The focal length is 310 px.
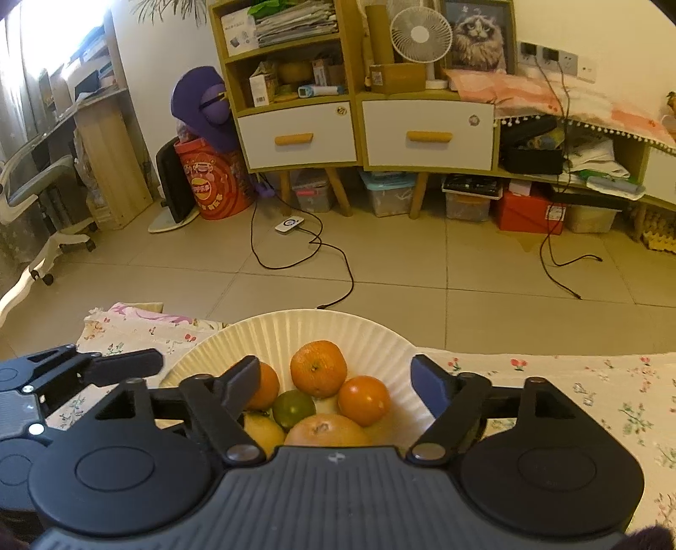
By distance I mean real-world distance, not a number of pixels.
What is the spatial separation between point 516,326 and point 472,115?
54.9 centimetres

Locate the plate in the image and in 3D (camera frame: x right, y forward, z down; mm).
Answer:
(380, 334), at (32, 217, 32)

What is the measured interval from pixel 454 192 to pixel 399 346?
31.50 inches

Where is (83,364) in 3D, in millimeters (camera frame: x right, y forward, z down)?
(-141, 130, 43)

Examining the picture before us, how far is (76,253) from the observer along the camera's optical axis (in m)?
1.32

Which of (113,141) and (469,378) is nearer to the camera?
(469,378)

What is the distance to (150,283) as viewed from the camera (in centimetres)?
96.4

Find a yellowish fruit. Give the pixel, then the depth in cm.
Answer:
(264, 431), 17.3 cm

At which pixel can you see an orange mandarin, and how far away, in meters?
(317, 369), 0.193 meters

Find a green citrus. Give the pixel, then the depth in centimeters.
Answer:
(293,409), 18.9 centimeters

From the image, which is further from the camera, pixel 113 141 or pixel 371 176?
pixel 113 141

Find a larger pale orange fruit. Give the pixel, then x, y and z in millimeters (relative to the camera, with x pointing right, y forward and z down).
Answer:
[325,431], at (-5, 162, 80)

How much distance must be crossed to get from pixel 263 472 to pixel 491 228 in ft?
3.35

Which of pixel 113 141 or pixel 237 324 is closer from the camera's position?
pixel 237 324

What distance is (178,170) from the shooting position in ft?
3.56

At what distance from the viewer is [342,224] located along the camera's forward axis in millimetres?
1019

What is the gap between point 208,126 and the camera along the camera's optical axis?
0.93 metres

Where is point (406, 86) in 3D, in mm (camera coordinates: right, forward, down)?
(191, 707, -541)

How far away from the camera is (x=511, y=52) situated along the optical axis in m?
0.69

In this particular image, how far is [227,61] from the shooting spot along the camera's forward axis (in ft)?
2.41

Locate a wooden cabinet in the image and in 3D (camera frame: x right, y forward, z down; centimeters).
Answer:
(359, 131), at (6.9, 80.8, -43.9)

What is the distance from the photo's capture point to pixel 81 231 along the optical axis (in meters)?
1.36

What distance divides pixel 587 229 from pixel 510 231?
0.31 m
